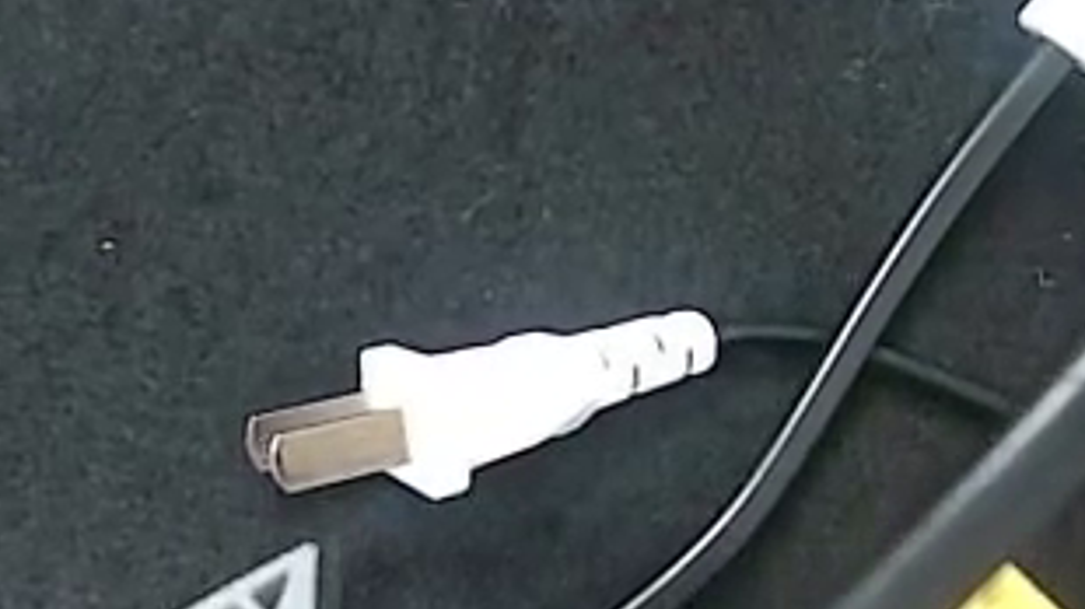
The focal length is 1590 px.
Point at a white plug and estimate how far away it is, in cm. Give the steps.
Position in the image: (428, 421)
Edge pixels: (246, 439), (632, 397)
Apparent size = √((632 - 246)² + (439 - 397)²) = 388 px
Physical size ≈ 4.4 cm
Depth = focal length · physical size / apparent size = 1590 · 4.4 / 388 = 18.0 cm
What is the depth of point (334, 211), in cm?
18.8
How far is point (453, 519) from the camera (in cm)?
18.1
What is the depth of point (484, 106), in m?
0.19
